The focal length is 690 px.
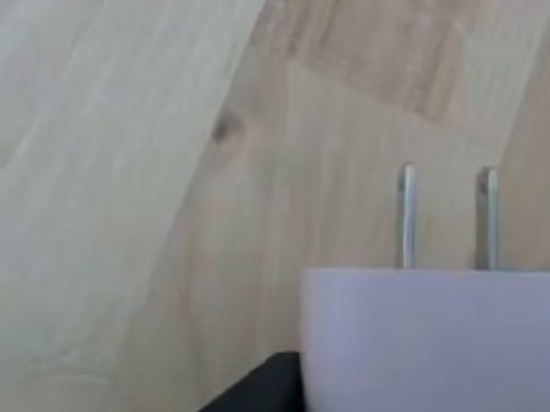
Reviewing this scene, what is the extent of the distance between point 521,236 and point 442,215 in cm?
1.3

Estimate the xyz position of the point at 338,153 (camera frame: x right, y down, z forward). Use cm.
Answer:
(1.0, -0.8, 10.7)

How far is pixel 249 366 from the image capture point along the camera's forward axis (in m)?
0.10

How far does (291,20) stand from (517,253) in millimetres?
51

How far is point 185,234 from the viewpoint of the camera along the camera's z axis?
10.5cm

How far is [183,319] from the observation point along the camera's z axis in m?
0.10

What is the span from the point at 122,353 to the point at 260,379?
0.02 metres

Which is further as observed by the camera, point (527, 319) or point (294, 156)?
point (294, 156)

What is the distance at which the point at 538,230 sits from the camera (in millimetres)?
106

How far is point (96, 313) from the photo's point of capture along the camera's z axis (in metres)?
0.10

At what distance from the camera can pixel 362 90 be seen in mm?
108

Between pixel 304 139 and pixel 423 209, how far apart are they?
0.070 feet

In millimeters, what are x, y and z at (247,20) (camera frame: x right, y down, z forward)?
(-4, -28, 108)

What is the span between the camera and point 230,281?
0.10 m

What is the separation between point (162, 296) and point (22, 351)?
0.02 m

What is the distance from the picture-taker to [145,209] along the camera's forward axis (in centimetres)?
10.5

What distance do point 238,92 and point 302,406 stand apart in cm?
4.8

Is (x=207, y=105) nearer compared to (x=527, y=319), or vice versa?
(x=527, y=319)

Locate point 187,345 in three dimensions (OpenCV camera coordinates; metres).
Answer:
(-0.013, 0.021, 0.103)

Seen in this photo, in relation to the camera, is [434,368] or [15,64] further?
[15,64]

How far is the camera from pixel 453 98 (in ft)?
0.35
